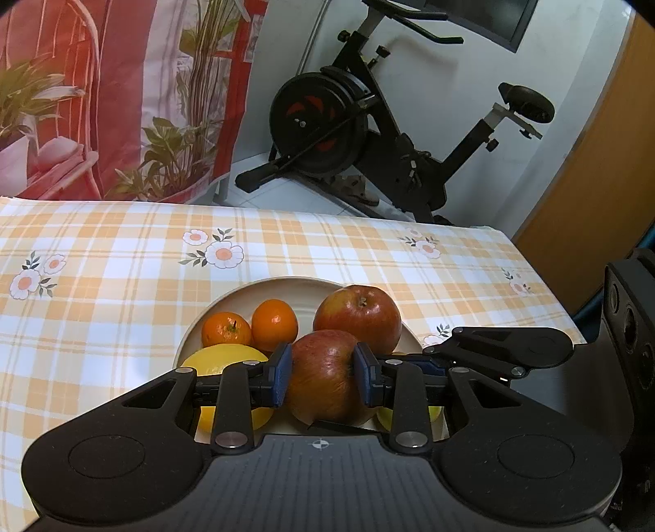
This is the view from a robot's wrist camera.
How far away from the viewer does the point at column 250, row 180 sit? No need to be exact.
Depth: 50 in.
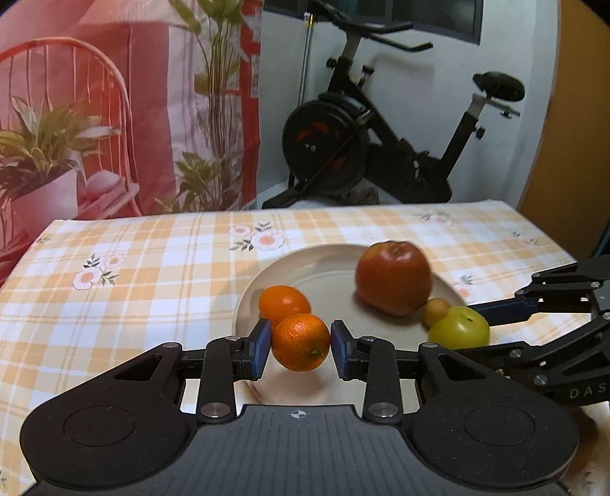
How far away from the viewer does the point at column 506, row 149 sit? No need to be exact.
Depth: 39 in.
